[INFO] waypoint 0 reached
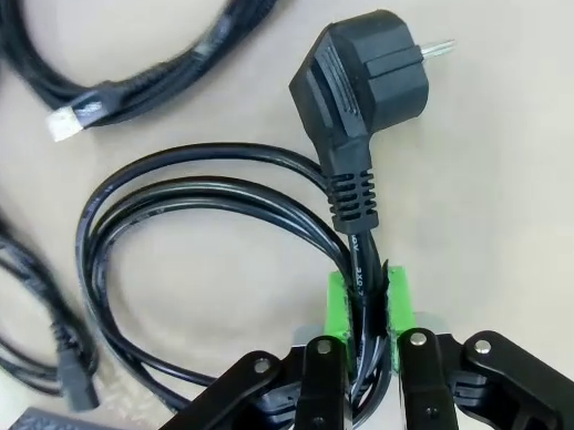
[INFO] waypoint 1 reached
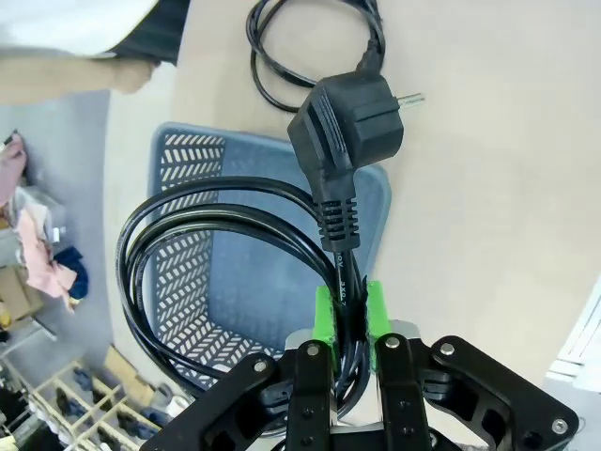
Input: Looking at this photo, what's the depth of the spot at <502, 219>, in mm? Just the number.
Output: 333
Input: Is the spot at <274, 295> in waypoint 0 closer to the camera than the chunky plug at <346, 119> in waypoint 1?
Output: no
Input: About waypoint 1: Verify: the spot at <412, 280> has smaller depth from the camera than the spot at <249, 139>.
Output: no
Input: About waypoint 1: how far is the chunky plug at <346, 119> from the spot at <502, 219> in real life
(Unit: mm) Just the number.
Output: 303
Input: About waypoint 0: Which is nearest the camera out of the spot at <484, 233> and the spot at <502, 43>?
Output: spot at <502, 43>
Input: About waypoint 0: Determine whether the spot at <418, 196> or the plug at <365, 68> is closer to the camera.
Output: plug at <365, 68>
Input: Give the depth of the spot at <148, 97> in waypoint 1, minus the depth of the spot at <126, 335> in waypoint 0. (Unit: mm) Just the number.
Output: 1280
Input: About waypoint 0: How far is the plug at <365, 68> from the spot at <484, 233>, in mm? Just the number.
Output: 107
